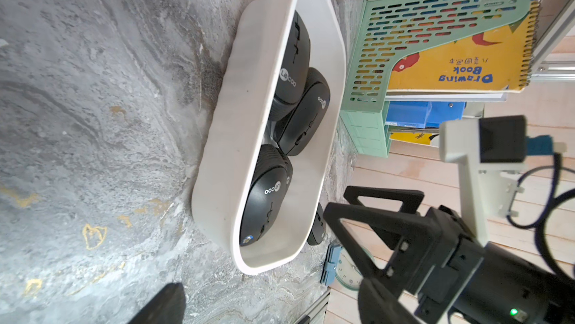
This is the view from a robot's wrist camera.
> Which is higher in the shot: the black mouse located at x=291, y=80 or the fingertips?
In the shot, the black mouse located at x=291, y=80 appears higher than the fingertips.
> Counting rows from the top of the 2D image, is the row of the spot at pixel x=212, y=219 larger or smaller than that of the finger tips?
The row number is smaller for the spot at pixel x=212, y=219.
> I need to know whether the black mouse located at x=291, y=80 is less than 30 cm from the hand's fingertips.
Yes.
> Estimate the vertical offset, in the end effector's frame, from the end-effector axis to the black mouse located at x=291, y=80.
Shift 2 in up.
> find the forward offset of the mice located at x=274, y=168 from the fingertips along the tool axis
Estimated 4 in.
